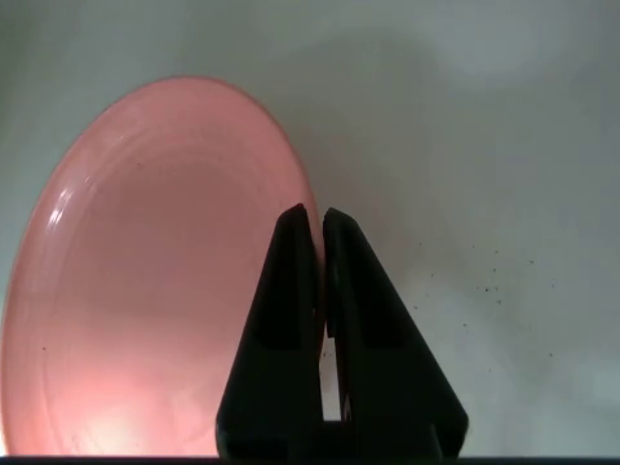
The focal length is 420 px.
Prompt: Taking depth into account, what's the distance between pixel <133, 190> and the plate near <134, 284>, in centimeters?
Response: 3.8 centimeters

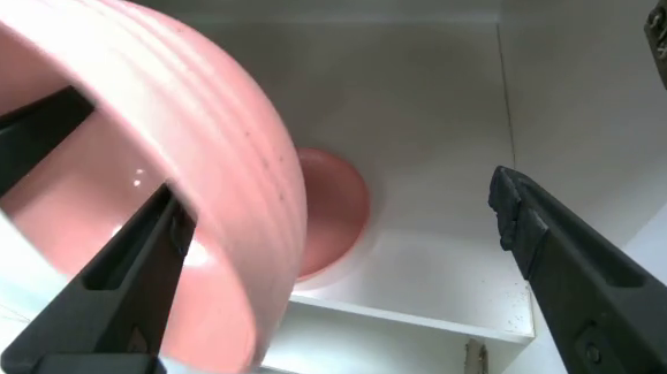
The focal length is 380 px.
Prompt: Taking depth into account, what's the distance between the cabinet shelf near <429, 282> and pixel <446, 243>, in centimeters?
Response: 4.0 centimeters

